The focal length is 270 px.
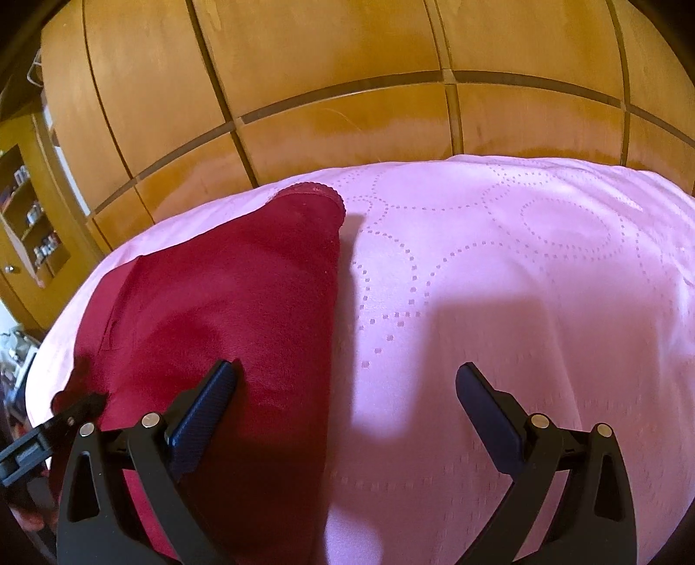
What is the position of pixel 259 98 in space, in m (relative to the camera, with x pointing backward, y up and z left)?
(-0.339, 0.316, 0.145)

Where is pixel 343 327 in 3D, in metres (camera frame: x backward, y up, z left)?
(-0.161, -0.021, 0.003)

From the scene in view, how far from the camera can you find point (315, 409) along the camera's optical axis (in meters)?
0.111

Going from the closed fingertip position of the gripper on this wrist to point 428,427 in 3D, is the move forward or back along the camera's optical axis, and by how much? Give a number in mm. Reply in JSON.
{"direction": "back", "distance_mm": 23}

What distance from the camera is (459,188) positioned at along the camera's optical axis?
245 mm

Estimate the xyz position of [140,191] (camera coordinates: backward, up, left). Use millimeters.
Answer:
(-497, 255, 529)

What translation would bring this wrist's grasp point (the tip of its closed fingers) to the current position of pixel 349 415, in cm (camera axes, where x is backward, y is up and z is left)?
(0.9, -2.4, 0.0)

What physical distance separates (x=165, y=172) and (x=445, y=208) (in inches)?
23.03

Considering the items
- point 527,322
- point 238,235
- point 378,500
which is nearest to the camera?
point 378,500

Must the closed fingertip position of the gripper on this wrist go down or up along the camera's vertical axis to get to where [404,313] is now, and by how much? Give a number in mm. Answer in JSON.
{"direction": "up", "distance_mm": 23}

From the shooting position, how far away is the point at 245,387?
10.4 centimetres

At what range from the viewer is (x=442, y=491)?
0.083 meters

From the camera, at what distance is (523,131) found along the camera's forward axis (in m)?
0.293

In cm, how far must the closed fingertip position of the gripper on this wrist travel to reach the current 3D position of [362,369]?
1.0

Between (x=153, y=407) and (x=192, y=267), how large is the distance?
92 mm

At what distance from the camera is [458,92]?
0.929 feet

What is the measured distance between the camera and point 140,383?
10.2cm

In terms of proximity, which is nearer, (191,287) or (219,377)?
(219,377)

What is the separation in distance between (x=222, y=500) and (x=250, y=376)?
2.25 inches

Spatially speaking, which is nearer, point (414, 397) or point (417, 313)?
point (414, 397)

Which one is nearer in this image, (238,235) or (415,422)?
(415,422)

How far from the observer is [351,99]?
0.327 metres

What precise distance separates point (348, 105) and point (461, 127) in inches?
6.90

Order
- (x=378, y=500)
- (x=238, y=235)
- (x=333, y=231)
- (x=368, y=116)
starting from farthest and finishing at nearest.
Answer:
(x=368, y=116) > (x=333, y=231) > (x=238, y=235) > (x=378, y=500)

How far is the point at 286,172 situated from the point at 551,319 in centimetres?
45.2

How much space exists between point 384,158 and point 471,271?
30.1cm

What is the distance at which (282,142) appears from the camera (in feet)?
1.300
